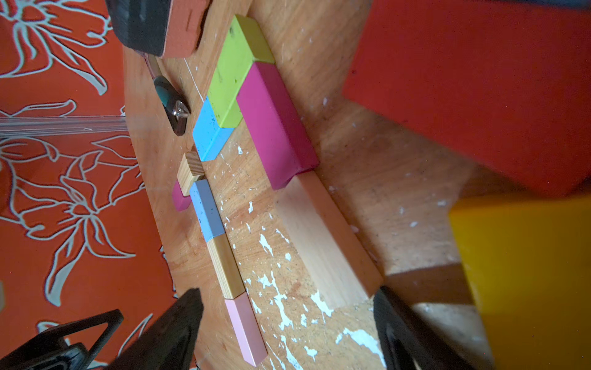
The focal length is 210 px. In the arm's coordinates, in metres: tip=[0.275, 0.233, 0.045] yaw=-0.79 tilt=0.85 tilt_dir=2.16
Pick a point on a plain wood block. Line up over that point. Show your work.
Plain wood block: at (319, 243)
Going straight down, the gripper lands at: (318, 277)
Offset right in the image ~ 0.000 m
Offset up in the image ~ 0.018 m
Image right, in the arm's axes = (cos(yaw), sin(yaw)) = (cos(-0.79), sin(-0.79)) = (0.704, -0.710)
Image up, in the arm's axes = (-sin(yaw), cos(yaw)) = (0.710, 0.704)
Move = offset right * image right + offset up * image up = 0.000 * (0.704, -0.710) + 0.018 * (0.710, 0.704) = (0.013, 0.013) m
Goal = tip + move = (0.275, 0.233) + (0.013, 0.013) = (0.288, 0.246) m
Length of the move = sqrt(0.013**2 + 0.013**2) = 0.018 m
Lined up already (within 0.02 m)? 0.018 < 0.02, so yes
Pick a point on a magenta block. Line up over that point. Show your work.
Magenta block: at (274, 124)
Going straight down, the gripper lands at: (318, 277)
Offset right in the image ~ -0.033 m
Offset up in the image ~ 0.069 m
Image right, in the arm's axes = (cos(yaw), sin(yaw)) = (cos(-0.79), sin(-0.79)) = (0.704, -0.710)
Image up, in the arm's axes = (-sin(yaw), cos(yaw)) = (0.710, 0.704)
Move = offset right * image right + offset up * image up = -0.033 * (0.704, -0.710) + 0.069 * (0.710, 0.704) = (0.026, 0.072) m
Goal = tip + move = (0.275, 0.233) + (0.026, 0.072) = (0.301, 0.305) m
Length of the move = sqrt(0.026**2 + 0.072**2) = 0.077 m
Lined up already (within 0.02 m)? 0.077 >= 0.02, so no
